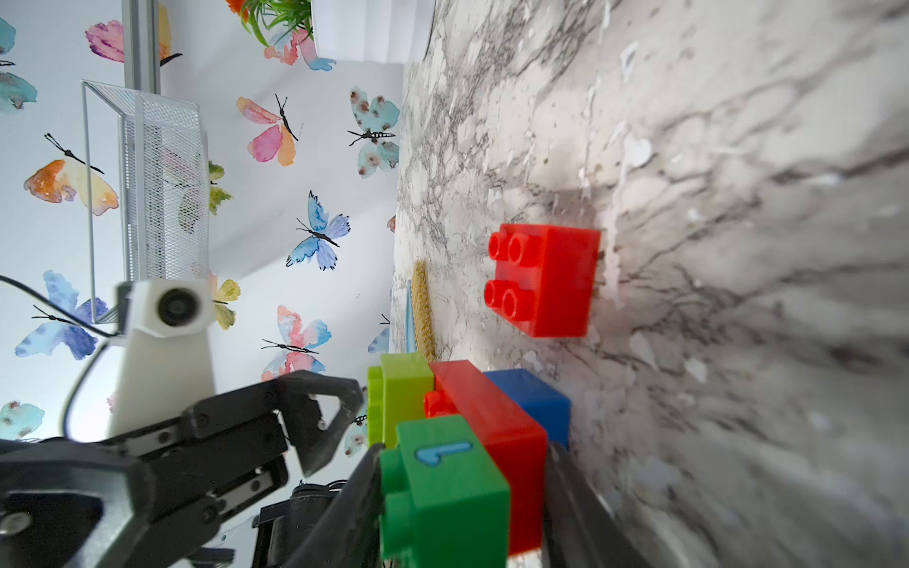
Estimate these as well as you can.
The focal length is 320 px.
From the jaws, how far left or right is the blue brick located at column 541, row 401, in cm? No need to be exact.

3 centimeters right.

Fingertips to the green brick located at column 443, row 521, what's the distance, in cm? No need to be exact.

4 centimeters.

